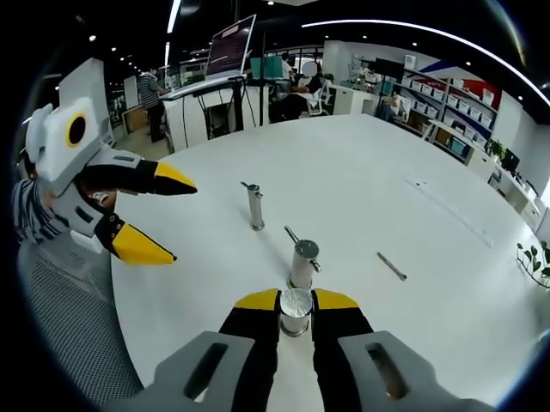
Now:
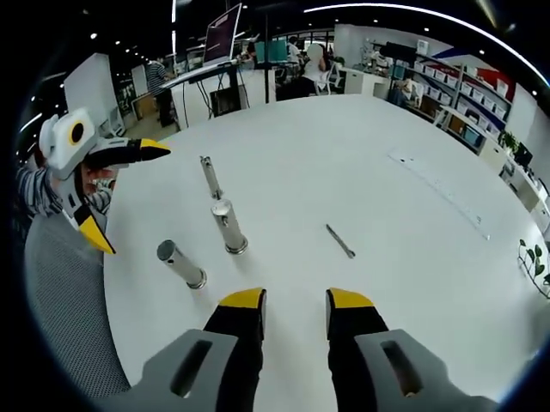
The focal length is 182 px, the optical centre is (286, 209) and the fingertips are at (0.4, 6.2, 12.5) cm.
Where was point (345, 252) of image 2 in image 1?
[397, 275]
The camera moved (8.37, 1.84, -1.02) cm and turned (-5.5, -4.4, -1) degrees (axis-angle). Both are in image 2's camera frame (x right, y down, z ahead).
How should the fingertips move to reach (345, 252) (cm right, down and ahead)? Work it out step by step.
Match in image 1: (397, 275)
Lens distortion: too large to triangulate
Depth by eye ≈ 19.3 cm
Right of the camera ≈ 6.7 cm
Down from the camera ≈ 4.9 cm
Offset = (right, down, depth) - fingertips = (6.7, 4.9, 19.3) - (0.4, 6.2, 12.5) = (6.3, -1.3, 6.8) cm
If I closed now, would that point be between the fingertips? no
